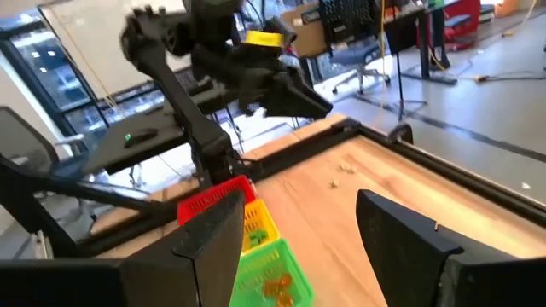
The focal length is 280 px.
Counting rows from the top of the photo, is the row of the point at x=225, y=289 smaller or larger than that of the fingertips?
The row number is larger for the point at x=225, y=289.
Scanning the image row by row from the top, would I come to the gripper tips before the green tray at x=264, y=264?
Yes.
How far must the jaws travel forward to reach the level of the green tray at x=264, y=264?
About 22.8 centimetres.
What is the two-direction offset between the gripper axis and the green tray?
Jog 3.1 centimetres to the left and 24.3 centimetres down.
